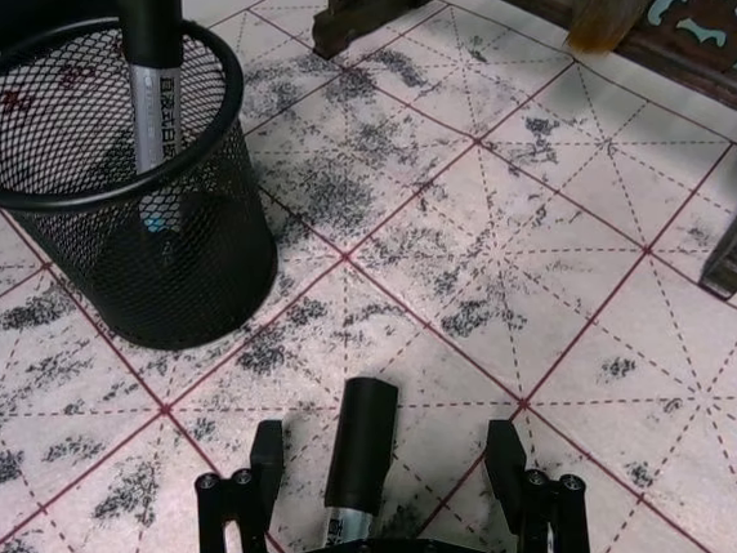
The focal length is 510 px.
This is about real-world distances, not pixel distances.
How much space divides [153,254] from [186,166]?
38 millimetres

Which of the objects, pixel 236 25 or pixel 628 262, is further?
pixel 236 25

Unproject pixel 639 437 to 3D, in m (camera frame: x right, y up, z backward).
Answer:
(0.102, -0.061, -0.192)

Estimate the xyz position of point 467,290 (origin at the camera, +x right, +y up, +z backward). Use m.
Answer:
(0.044, -0.006, -0.226)

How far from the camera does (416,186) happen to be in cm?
25.9

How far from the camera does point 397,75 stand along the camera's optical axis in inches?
12.05

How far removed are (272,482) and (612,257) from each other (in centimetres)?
18.1

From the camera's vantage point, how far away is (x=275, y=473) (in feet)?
0.47

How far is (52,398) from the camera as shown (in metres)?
0.20

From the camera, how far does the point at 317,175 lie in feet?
0.86

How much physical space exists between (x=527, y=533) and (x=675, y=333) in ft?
0.44

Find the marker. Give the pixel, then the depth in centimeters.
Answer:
[361,463], 17.0 centimeters

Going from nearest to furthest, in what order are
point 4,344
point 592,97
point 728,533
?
point 728,533 → point 4,344 → point 592,97

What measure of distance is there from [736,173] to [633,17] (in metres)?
0.11

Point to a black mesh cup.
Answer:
[107,186]

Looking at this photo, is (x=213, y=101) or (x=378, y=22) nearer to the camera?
(x=213, y=101)

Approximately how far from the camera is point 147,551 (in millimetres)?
172

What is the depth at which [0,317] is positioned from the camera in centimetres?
21.9

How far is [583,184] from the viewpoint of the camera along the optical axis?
0.26 metres
